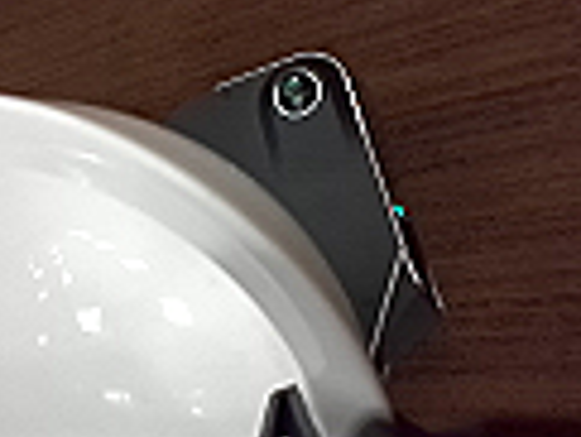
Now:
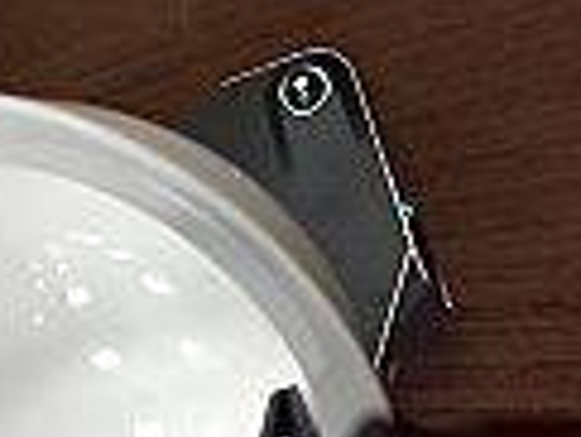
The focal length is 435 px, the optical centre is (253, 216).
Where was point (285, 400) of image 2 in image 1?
on the gripper
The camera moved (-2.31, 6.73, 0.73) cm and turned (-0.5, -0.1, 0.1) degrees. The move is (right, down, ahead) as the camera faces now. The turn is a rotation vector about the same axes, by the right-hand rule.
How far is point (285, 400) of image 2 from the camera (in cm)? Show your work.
In image 1: it moves with the camera, so can't triangulate
Depth by eye: about 11.1 cm
